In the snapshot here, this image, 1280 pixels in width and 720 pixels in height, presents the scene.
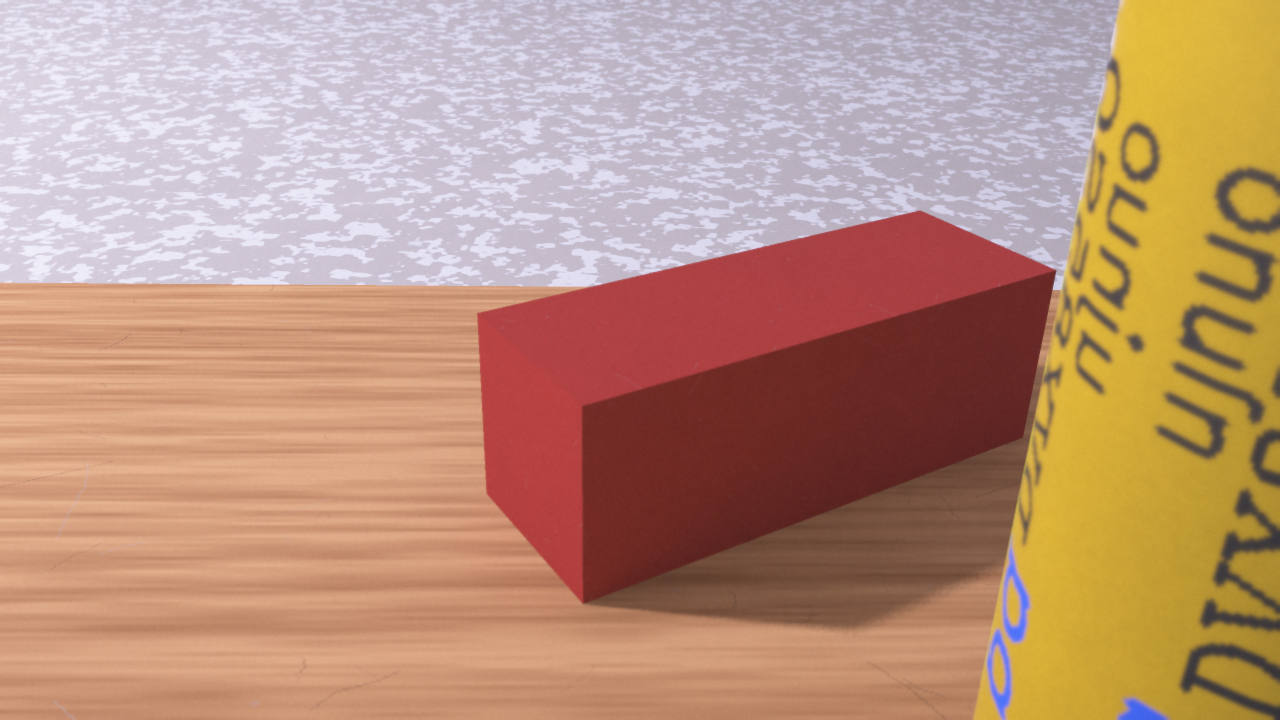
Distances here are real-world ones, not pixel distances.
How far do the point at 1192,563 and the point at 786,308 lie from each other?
0.110 meters

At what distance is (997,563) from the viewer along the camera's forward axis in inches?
7.84

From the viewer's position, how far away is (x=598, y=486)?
0.179 m

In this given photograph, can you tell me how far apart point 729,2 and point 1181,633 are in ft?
1.884

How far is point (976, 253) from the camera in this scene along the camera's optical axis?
0.225m

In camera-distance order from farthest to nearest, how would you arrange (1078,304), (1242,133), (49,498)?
1. (49,498)
2. (1078,304)
3. (1242,133)

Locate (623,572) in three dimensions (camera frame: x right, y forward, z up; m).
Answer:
(-0.003, 0.190, -0.035)

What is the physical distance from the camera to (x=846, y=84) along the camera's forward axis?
48.2cm

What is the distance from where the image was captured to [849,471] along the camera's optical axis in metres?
0.210

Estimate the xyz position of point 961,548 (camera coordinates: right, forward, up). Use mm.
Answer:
(56, 203, -33)

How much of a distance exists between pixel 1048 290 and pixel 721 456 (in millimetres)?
76

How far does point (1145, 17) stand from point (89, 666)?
16.3 centimetres

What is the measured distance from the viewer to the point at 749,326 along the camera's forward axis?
0.639 feet

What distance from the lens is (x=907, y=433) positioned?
0.704ft

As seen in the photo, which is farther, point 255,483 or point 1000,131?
point 1000,131

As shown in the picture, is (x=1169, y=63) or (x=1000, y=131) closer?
(x=1169, y=63)

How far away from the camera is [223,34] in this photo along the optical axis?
542mm

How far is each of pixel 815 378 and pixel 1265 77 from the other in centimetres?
11.7

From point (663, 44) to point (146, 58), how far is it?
0.226 meters

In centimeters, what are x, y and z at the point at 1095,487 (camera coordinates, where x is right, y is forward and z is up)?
(4.1, 10.4, -1.1)

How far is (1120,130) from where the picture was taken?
9.7 cm

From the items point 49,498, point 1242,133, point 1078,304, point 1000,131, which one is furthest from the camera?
point 1000,131
